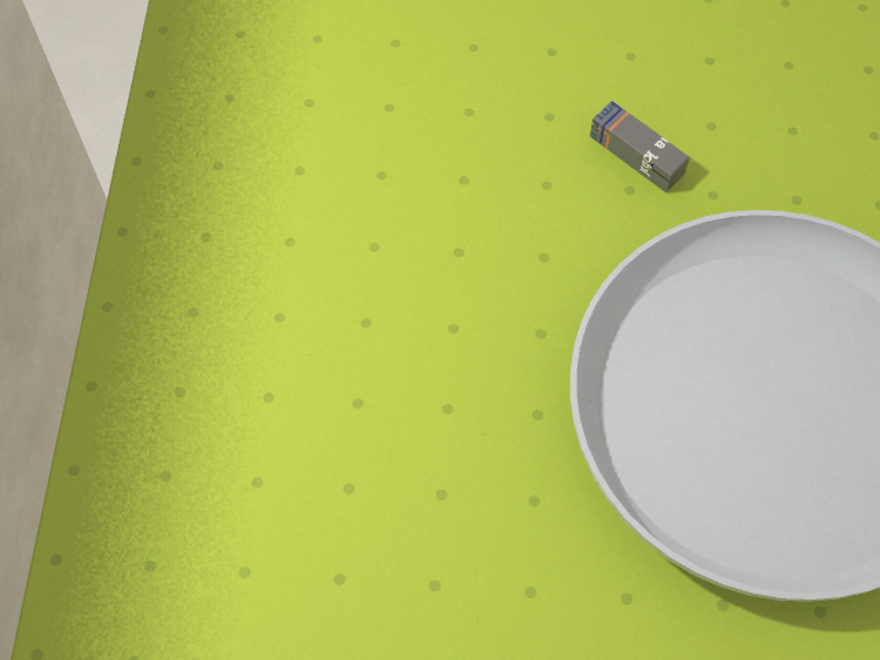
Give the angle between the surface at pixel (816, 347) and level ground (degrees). 0
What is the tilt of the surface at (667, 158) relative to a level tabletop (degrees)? 0
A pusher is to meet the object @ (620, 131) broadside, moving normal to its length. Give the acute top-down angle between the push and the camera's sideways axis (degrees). 47
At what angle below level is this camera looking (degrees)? 64
